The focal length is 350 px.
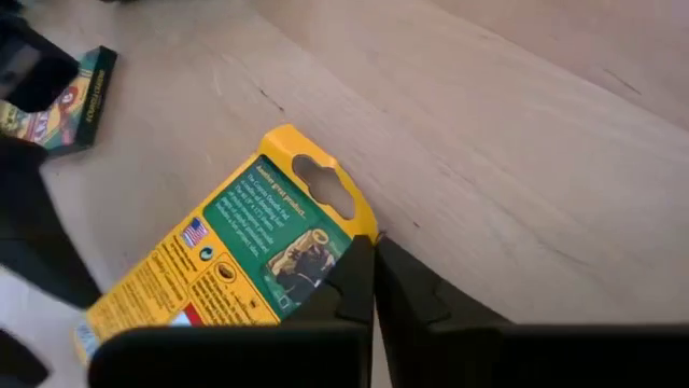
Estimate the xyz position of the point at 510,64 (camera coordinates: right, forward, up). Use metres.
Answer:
(0.055, 0.115, 0.042)

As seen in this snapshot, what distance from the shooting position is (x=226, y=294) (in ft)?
0.38

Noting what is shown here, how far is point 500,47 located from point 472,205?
0.06m

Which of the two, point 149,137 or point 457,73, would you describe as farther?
point 149,137

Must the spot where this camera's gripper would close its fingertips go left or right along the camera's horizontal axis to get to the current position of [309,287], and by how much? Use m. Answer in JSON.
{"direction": "left", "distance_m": 0.021}

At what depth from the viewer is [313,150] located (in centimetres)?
12.8

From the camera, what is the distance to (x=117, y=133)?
0.640 ft

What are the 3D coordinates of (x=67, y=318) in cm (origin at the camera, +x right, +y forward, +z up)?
(-13.1, 16.5, -6.0)

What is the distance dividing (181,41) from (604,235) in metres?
0.22

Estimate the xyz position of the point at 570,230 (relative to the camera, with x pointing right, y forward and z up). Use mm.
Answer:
(62, 94, -10)

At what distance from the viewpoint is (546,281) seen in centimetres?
9.3

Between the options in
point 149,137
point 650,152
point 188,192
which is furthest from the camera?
point 149,137

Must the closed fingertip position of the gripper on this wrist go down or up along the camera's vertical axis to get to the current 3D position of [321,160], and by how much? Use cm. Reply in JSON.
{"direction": "up", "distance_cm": 3.0}

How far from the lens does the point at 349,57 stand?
14.4 cm

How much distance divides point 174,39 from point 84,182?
9.6 centimetres

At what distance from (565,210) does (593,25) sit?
6.1 cm

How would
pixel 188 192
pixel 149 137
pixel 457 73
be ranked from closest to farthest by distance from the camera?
pixel 457 73 < pixel 188 192 < pixel 149 137

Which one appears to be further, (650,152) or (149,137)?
(149,137)

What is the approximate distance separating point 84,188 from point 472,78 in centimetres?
20.4

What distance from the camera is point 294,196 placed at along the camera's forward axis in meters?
0.12

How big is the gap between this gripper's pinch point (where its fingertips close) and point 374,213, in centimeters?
1.5

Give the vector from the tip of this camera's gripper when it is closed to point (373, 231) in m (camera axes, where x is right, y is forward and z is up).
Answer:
(-0.001, 0.005, 0.006)

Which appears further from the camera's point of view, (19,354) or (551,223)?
(19,354)

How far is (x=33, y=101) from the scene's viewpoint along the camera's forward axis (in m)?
0.16

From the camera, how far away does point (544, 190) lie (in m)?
0.10

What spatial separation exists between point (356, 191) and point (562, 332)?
0.09m

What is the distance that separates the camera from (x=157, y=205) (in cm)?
16.3
